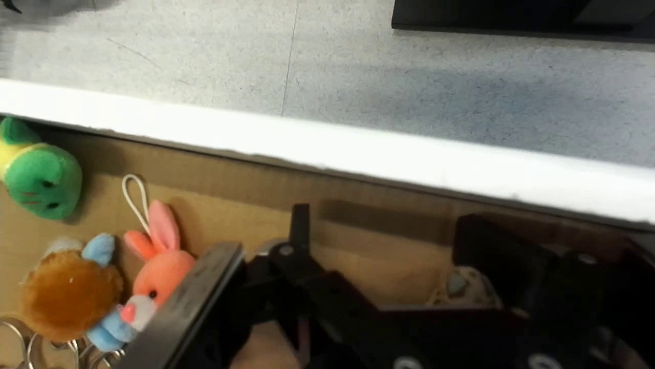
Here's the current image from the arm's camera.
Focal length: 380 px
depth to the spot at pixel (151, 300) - 6.7 in.
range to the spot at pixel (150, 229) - 7.5 in.
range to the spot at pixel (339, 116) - 26.4 in.
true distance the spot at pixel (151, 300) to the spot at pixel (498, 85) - 23.4 in.
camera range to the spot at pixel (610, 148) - 21.7 in.
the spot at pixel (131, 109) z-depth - 4.6 in.
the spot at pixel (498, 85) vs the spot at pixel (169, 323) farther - The spot at pixel (498, 85).
